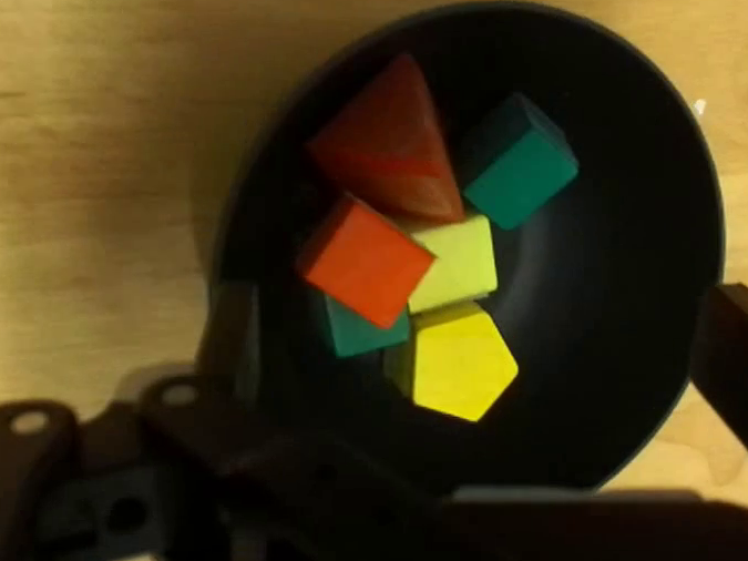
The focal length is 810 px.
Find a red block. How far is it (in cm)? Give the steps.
Position in the image: (377, 150)
Edge pixels: (353, 99), (463, 217)
Apparent size = sqrt((463 - 353)^2 + (217 - 99)^2) = 161 px
True size: about 5.3 cm
Depth = focal length * true size / apparent size = 810 * 5.3 / 161 = 26.7 cm
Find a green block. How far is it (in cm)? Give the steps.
Position in the image: (515, 164)
Edge pixels: (469, 200), (555, 125)
Apparent size = sqrt((555 - 469)^2 + (200 - 125)^2) = 114 px
True size: about 3.7 cm
Depth = focal length * true size / apparent size = 810 * 3.7 / 114 = 26.3 cm
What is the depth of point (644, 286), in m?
0.293
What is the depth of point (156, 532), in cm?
11.5
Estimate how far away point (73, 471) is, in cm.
10.4
